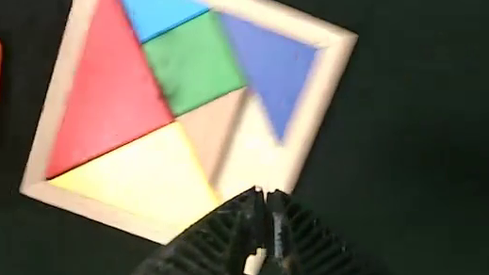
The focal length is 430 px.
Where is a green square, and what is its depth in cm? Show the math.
Location: (190, 58)
Opposite edges: (177, 26), (210, 100)
Size in pixels = √((210 - 177)² + (100 - 26)²) = 81 px
Physical size ≈ 3.6 cm
Distance = focal length × physical size / size in pixels = 430 × 3.6 / 81 = 19.1 cm
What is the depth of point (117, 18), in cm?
19.4
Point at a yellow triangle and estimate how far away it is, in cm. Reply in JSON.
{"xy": [151, 178], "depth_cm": 20.6}
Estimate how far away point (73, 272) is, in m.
0.217
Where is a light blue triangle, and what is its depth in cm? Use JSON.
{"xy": [154, 8], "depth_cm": 19.2}
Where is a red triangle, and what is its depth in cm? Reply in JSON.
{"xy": [115, 104], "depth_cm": 20.0}
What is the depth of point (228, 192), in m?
0.206
